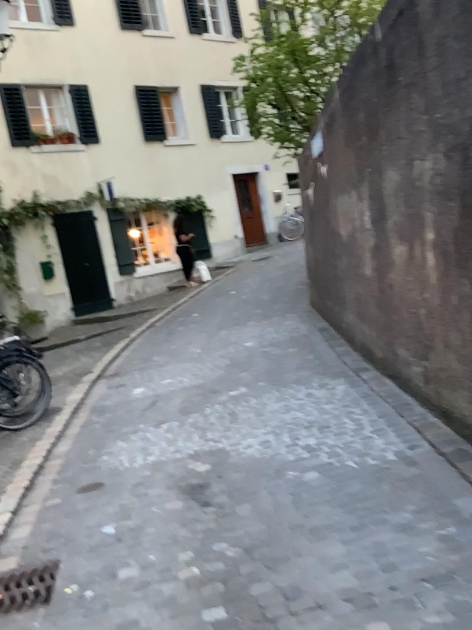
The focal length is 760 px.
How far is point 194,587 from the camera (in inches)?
123

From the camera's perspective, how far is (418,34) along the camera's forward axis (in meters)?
4.49

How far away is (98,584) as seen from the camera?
11.0 feet

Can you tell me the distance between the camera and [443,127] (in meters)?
4.14

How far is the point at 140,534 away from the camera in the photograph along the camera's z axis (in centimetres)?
382

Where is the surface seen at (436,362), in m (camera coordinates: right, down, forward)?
(1.23, 0.30, 4.67)

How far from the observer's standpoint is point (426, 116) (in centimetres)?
447

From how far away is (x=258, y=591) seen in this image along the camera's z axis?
9.85 ft

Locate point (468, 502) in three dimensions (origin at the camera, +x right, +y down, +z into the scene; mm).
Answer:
(1043, 839, 3405)

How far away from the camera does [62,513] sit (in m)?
4.38

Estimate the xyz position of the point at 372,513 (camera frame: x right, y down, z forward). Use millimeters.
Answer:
(634, 920, 3521)

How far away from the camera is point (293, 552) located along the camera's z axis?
328cm
